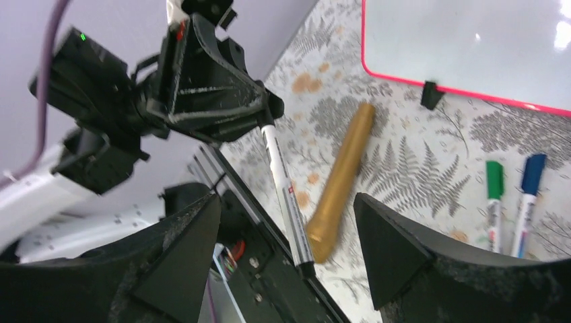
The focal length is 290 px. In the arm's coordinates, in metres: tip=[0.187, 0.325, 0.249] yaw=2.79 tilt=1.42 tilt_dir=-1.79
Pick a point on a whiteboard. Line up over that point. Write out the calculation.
Whiteboard: pixel (482, 46)
Going straight down, the gripper lands at: (436, 263)
Offset right in the image: about 0.111 m
Offset up in the image: about 0.192 m
Image right, in the arm's axes = (cos(yaw), sin(yaw)) = (cos(2.79), sin(2.79)) = (-0.939, 0.344)
Image up, in the arm's axes = (-sin(yaw), cos(yaw)) = (-0.344, -0.939)
Move = offset right * image right + offset up * image up = 0.111 * (-0.939, 0.344) + 0.192 * (-0.344, -0.939) = (-0.170, -0.142) m
Goal = tip + move = (0.187, 0.325) + (-0.170, -0.142) = (0.017, 0.183) m
Distance to move = sqrt((-0.170)^2 + (-0.142)^2) = 0.222 m
Lined up to begin with (within 0.02 m)? 0.222 >= 0.02, so no
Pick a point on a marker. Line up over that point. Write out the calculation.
Marker: pixel (536, 161)
Going straight down, the gripper lands at: (436, 263)
Offset right in the image: about 0.113 m
Offset up in the image: about 0.080 m
Image right, in the arm's axes = (cos(yaw), sin(yaw)) = (cos(2.79), sin(2.79)) = (-0.939, 0.344)
Image up, in the arm's axes = (-sin(yaw), cos(yaw)) = (-0.344, -0.939)
Move = offset right * image right + offset up * image up = 0.113 * (-0.939, 0.344) + 0.080 * (-0.344, -0.939) = (-0.134, -0.036) m
Goal = tip + move = (0.187, 0.325) + (-0.134, -0.036) = (0.053, 0.289) m
Distance to move = sqrt((-0.134)^2 + (-0.036)^2) = 0.139 m
Lined up to begin with (within 0.02 m)? 0.139 >= 0.02, so no
